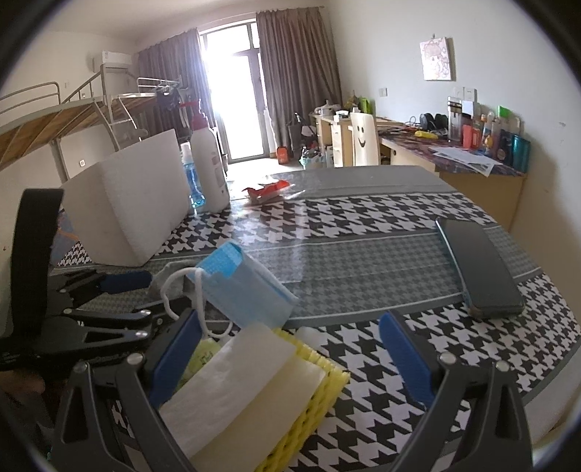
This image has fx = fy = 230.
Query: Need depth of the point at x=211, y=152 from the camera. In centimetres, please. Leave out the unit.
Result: 32.3
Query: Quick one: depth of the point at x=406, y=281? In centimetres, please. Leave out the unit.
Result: 19.4
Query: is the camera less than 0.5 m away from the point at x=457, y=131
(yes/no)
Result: No.
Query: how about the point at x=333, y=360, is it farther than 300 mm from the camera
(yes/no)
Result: No.
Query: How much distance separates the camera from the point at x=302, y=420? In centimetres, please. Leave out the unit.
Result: 9.5
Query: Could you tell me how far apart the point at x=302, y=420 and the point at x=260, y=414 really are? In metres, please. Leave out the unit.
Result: 0.025
